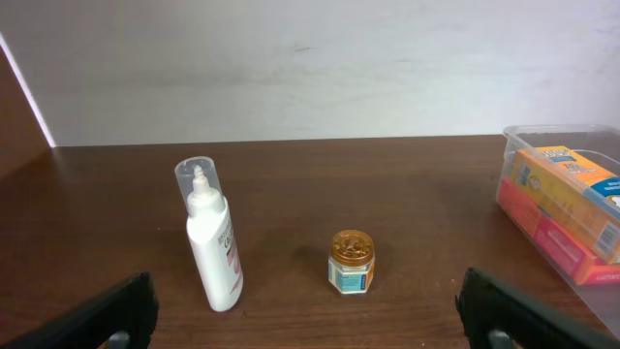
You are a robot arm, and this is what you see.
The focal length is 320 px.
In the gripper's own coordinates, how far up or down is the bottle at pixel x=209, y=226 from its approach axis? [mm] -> down 68
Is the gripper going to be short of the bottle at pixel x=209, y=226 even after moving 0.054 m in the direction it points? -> Yep.
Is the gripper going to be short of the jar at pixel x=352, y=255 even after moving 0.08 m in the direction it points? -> Yep.
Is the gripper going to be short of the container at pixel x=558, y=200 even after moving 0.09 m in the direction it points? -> Yep.
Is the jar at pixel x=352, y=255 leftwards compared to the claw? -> Nope.
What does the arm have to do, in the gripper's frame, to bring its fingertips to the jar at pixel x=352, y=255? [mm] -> right 36, down 115, forward 149
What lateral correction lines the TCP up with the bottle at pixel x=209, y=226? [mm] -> left 77
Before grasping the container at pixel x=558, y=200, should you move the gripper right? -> Yep.
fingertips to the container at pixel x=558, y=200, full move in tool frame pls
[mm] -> right 247, down 87, forward 199
